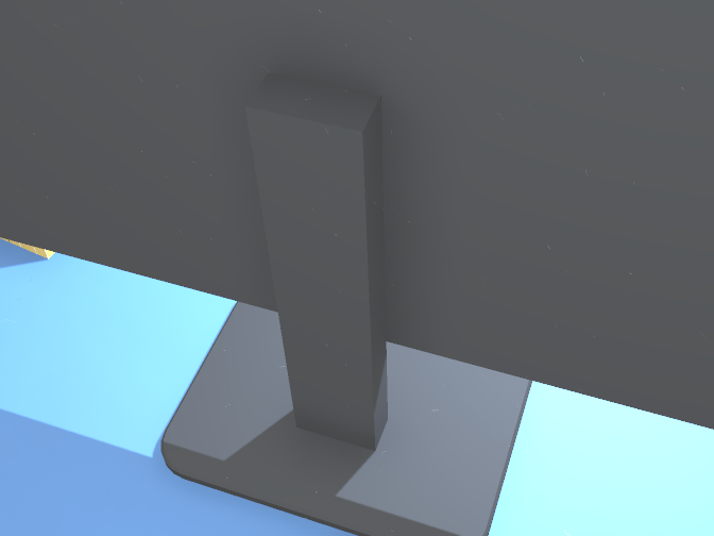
(1) hey which is further back, pixel (616, 415) or pixel (556, 59)
Solution: pixel (616, 415)
(2) Need to know if pixel (223, 225) is further from the camera than pixel (583, 231). Yes or no?
Solution: yes
(3) Give me the range from the camera to pixel (203, 442). Use centimeters. Leave out the unit.
Solution: 62.0
(4) Is pixel (214, 385) in excess of 100 centimetres from the lens? Yes or no?
Solution: no
(5) How far does the camera sit from pixel (342, 366) (centimeters)? Leave out the unit.
Solution: 55.0
